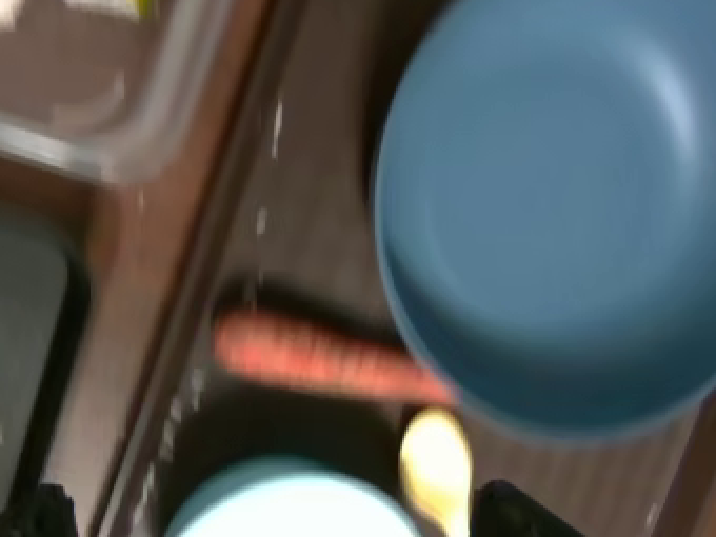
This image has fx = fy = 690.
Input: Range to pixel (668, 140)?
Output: 34.5 cm.
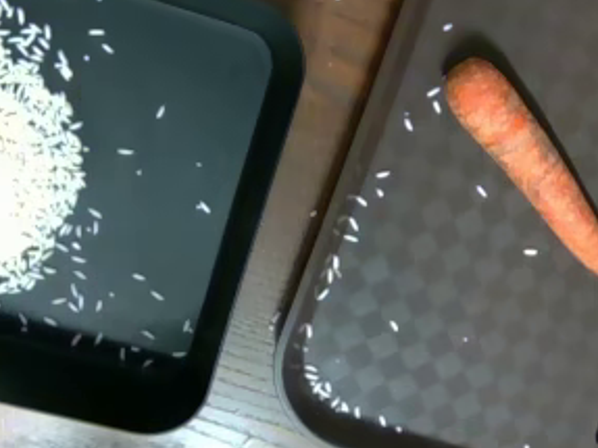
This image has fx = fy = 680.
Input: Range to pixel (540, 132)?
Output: 29.7 cm.
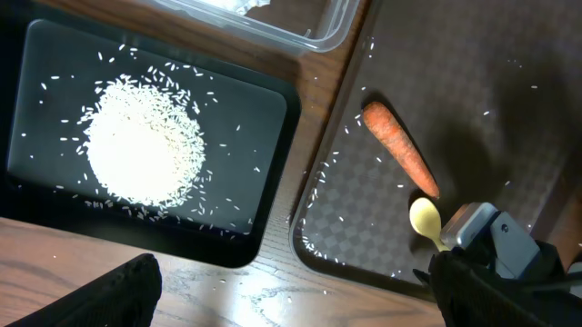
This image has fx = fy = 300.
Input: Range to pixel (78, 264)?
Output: 31.5 cm.
